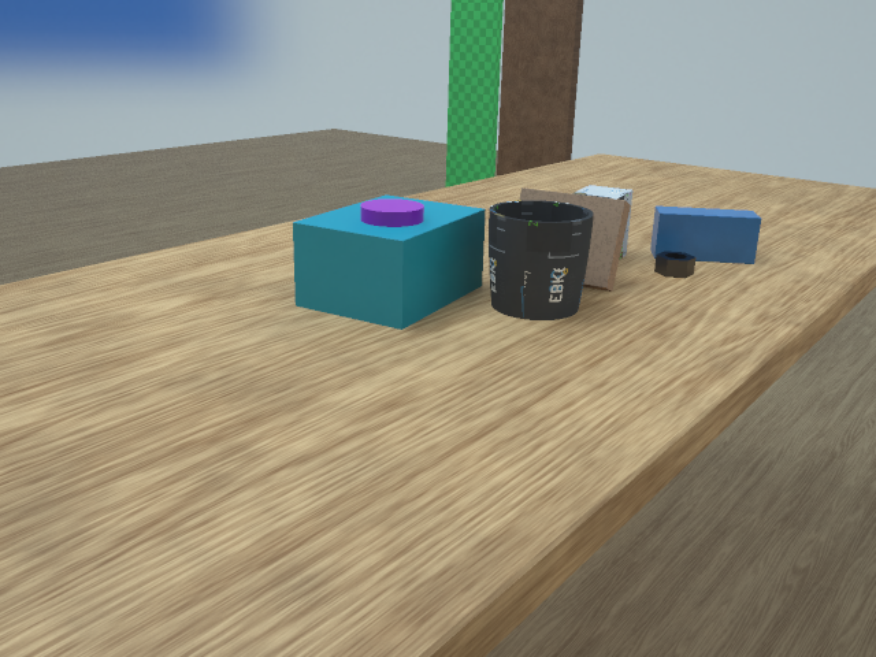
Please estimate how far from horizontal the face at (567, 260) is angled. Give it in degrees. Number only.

87

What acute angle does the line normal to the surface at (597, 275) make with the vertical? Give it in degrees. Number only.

67

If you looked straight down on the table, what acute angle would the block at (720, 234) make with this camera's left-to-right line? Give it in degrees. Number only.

7

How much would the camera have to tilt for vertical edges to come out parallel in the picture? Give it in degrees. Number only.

20

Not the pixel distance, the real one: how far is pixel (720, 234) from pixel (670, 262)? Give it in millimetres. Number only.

87

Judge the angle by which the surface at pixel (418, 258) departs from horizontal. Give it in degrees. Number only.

90

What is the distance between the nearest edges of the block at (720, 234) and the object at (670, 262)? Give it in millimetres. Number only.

32

